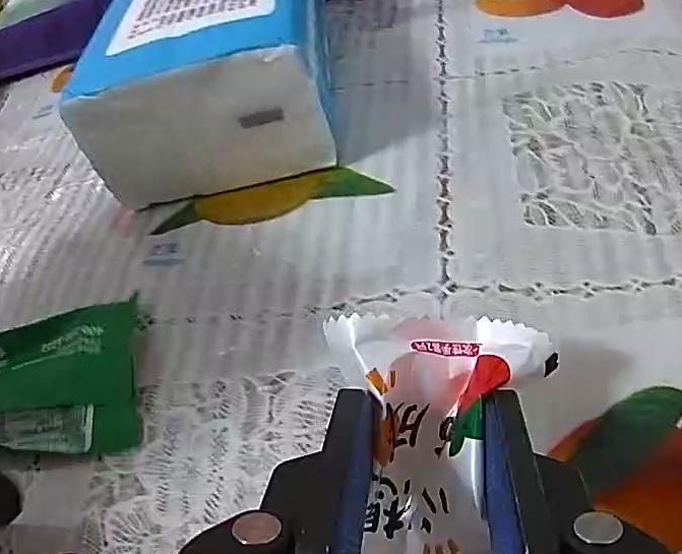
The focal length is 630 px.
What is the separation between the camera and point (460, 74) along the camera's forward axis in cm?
24.7

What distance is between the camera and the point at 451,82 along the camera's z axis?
244 millimetres

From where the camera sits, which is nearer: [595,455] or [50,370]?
[595,455]

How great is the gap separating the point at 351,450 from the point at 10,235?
0.695 ft

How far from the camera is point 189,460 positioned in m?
0.159

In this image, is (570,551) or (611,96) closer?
(570,551)

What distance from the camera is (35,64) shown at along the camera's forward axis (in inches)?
13.58

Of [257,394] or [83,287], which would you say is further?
[83,287]

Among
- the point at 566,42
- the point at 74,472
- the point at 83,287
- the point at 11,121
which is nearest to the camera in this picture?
the point at 74,472

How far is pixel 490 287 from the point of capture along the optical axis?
0.174m

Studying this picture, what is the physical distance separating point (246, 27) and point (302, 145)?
46 millimetres

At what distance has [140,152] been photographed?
0.708 feet

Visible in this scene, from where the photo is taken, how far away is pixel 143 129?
20.8cm

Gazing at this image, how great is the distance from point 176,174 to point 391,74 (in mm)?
102

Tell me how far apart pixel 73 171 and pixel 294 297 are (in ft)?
0.482

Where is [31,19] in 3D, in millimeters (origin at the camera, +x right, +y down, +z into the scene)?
(-195, -152, 327)

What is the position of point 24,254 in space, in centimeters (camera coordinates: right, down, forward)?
(-13.1, -0.8, 23.4)

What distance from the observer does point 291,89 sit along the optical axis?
0.198 m

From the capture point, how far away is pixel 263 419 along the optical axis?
16.3 cm

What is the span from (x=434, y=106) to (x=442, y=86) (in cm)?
1.4

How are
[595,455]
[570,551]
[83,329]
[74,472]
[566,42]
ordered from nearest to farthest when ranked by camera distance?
[570,551], [595,455], [74,472], [83,329], [566,42]

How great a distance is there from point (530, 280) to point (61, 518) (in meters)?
0.151

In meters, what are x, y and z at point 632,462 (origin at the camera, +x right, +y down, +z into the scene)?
(0.068, 0.045, 0.133)
